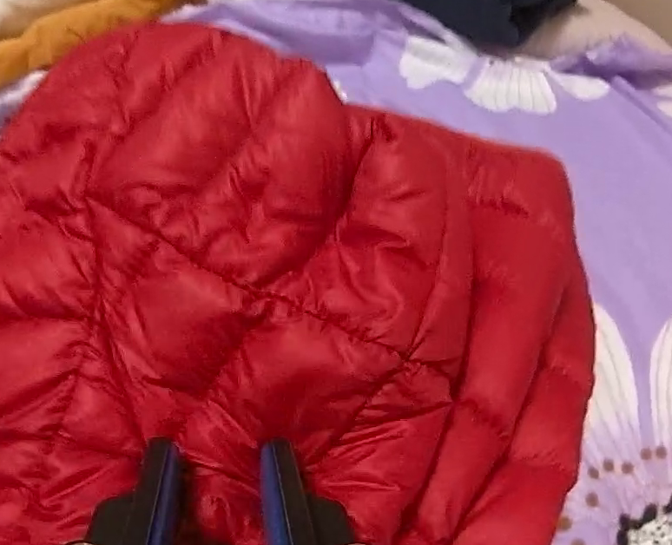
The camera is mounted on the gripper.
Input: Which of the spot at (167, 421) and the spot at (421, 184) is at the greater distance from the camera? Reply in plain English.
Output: The spot at (421, 184) is further away.
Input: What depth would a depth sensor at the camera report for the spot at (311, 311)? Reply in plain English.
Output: The spot at (311, 311) sits about 12.3 cm away.
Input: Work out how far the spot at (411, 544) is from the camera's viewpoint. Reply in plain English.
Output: 11.3 cm from the camera.
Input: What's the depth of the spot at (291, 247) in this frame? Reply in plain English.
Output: Maybe 12.8 cm.
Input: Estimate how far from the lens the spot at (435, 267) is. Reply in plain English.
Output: Roughly 13.2 cm.
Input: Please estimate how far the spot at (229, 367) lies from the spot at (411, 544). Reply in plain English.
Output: The distance is about 5.9 cm.
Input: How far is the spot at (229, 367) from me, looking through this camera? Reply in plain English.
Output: 11.9 cm or so.
